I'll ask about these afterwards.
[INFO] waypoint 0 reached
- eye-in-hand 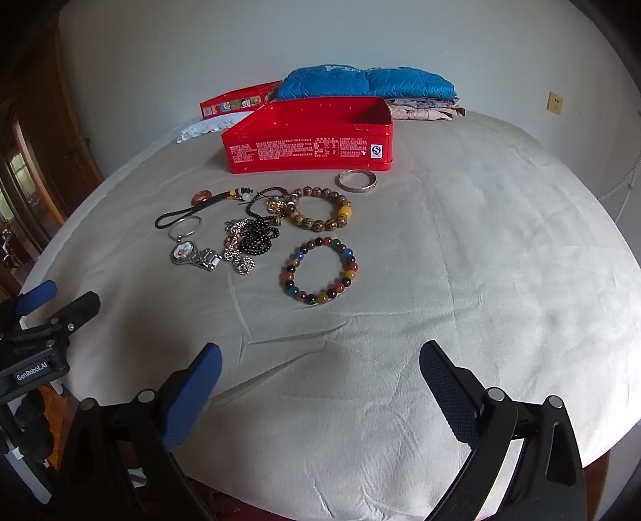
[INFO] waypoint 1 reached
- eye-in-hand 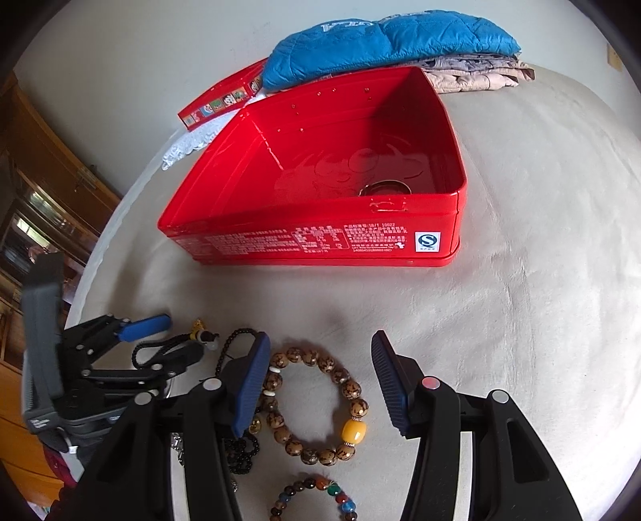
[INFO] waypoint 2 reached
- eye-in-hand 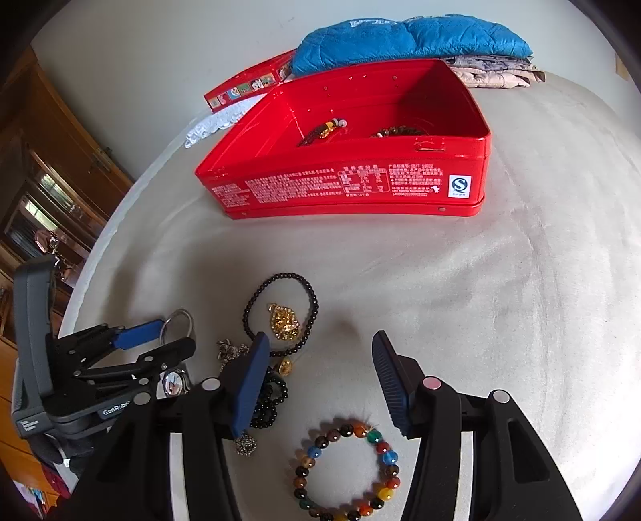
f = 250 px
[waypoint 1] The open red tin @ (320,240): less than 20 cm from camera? Yes.
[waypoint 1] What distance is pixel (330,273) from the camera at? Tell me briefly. The image puts pixel (330,273) at a depth of 18.3 cm.
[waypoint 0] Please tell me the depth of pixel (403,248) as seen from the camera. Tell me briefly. Pixel (403,248) appears at a camera distance of 21.4 cm.
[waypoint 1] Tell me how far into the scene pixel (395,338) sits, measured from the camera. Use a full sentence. From where the picture was taken, pixel (395,338) is about 14.4 cm away.
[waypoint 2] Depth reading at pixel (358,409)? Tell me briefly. Along the camera's viewing axis, pixel (358,409) is 12.2 cm out.
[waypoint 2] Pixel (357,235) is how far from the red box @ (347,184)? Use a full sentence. The straight-line distance between the red box @ (347,184) and pixel (357,235) is 3.9 cm.
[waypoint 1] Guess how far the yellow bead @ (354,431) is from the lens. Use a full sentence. The distance between the lens and the yellow bead @ (354,431) is 11.7 cm.
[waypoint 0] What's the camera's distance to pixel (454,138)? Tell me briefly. The camera is separated from pixel (454,138) by 40.5 cm.
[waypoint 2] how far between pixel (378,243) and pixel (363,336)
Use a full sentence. In the real scene, pixel (378,243) and pixel (363,336) are separated by 6.8 cm, point to point.
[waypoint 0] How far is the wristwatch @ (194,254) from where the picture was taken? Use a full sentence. The image puts the wristwatch @ (194,254) at a depth of 23.2 cm.
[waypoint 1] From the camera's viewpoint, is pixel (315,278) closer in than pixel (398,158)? Yes.
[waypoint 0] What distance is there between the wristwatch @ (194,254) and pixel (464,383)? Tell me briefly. The wristwatch @ (194,254) and pixel (464,383) are 25.0 cm apart.
